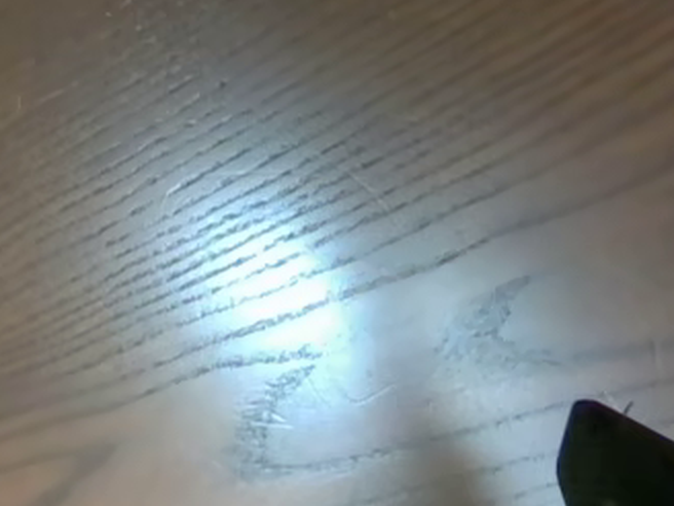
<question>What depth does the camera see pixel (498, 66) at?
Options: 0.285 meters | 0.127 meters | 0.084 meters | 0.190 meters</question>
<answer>0.190 meters</answer>
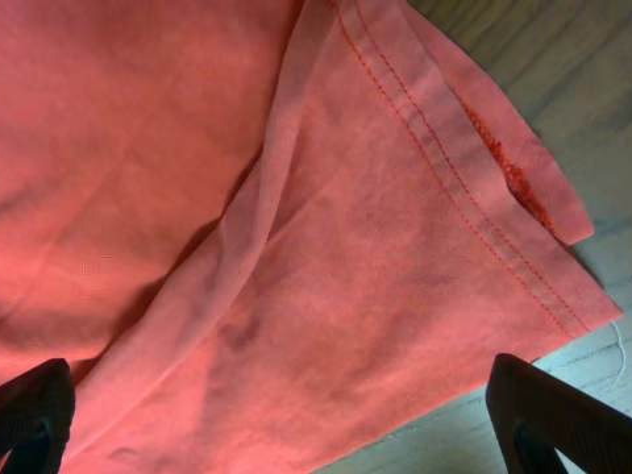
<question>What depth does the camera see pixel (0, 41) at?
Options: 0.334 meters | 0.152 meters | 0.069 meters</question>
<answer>0.152 meters</answer>
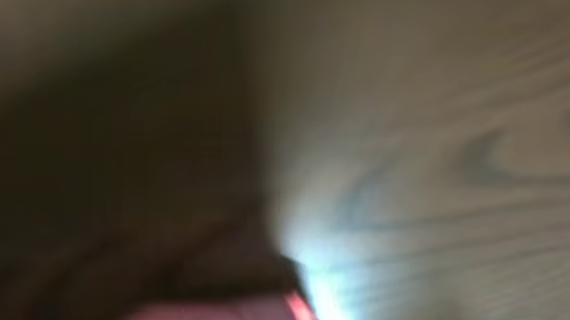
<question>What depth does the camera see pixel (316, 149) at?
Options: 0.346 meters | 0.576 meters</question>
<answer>0.346 meters</answer>
